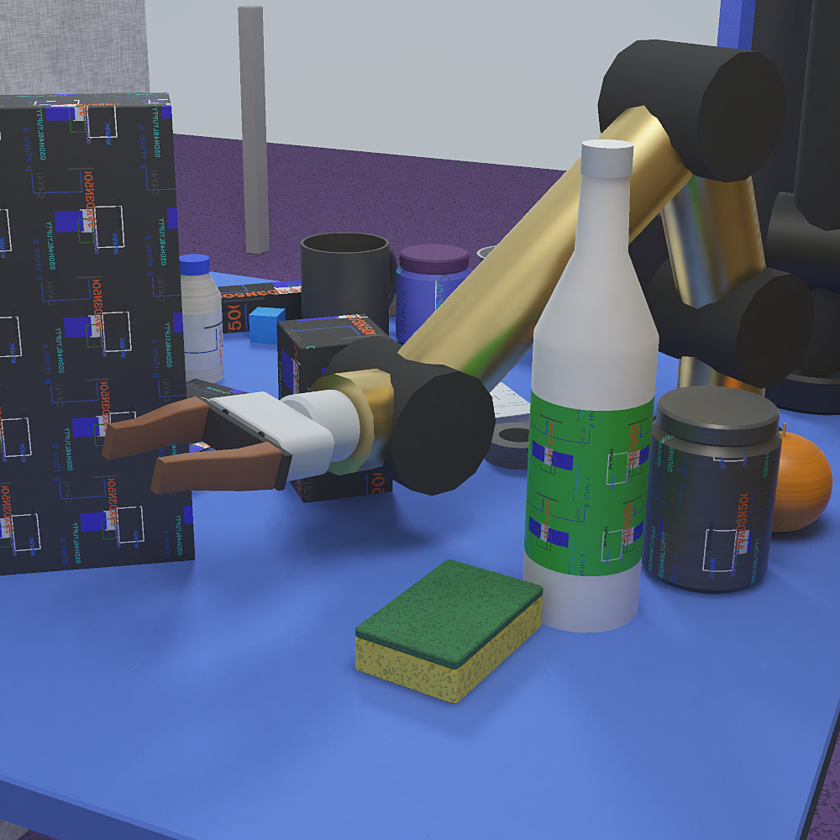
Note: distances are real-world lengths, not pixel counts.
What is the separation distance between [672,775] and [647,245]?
3255 millimetres

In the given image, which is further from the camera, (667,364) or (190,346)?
(667,364)

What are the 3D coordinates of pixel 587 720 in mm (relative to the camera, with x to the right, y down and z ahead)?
(95, 170, 766)

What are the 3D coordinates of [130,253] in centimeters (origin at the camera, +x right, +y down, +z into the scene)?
(-18.3, -10.6, 86.0)

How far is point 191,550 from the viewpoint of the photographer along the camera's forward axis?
3.088 ft

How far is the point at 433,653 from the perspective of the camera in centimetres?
77.6

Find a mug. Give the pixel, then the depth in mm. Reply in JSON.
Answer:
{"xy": [348, 276], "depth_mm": 1342}

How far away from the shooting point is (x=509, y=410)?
1181mm

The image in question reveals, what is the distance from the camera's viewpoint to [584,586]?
2.777 feet

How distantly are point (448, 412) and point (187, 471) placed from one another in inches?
8.42

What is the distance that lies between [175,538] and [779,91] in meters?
0.521

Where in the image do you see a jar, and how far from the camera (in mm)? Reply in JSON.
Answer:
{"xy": [711, 488], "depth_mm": 875}

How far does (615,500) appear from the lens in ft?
2.715

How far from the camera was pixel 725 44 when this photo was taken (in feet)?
11.291

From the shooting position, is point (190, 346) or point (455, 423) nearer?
point (455, 423)

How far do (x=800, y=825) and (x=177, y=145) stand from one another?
5.868 meters

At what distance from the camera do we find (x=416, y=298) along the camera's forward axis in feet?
4.487

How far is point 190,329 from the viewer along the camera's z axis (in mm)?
1263

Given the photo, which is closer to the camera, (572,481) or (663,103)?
(572,481)
